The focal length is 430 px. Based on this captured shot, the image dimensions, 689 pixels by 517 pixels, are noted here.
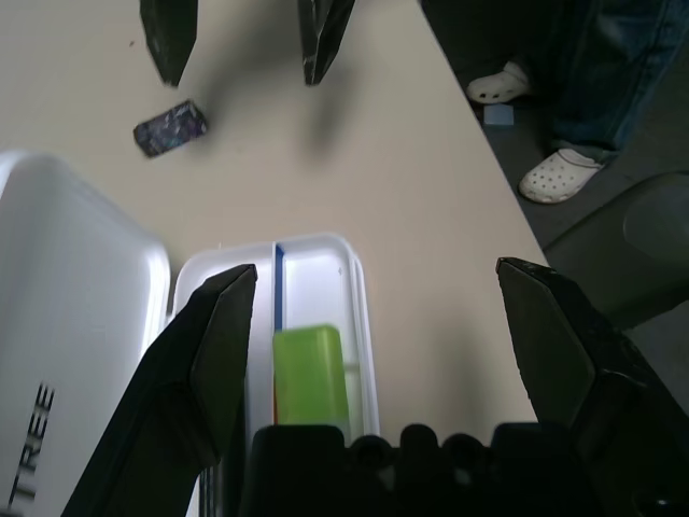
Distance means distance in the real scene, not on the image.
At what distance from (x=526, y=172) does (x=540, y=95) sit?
24.2 cm

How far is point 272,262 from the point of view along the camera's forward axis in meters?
0.202

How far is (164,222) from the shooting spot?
237mm

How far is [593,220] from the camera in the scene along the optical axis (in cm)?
35.5

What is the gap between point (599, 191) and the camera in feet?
3.373

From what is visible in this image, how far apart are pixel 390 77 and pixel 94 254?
0.193 meters

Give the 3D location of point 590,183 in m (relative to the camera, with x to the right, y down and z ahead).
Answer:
(0.612, -0.181, 1.039)

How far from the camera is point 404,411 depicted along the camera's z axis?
17.1 cm

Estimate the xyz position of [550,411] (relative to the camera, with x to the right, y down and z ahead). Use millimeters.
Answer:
(44, 33, 88)

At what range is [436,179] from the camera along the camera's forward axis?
220mm

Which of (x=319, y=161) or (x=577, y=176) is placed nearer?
(x=319, y=161)

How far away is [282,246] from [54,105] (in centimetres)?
22.1

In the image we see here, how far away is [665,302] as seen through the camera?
32.6 cm

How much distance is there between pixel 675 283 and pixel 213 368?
0.353 meters

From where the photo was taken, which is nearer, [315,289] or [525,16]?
[315,289]

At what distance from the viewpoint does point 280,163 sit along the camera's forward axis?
24.3cm

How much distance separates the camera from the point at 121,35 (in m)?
0.327

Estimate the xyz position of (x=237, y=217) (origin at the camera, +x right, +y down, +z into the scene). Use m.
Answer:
(-0.057, -0.022, 0.231)

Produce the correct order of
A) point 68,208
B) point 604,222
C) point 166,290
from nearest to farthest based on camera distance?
point 68,208, point 166,290, point 604,222

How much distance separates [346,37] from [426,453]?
0.283 m

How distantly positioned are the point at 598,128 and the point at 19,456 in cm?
114.1

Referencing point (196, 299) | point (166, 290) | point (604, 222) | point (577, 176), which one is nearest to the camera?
point (196, 299)

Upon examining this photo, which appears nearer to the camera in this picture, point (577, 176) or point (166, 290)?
point (166, 290)
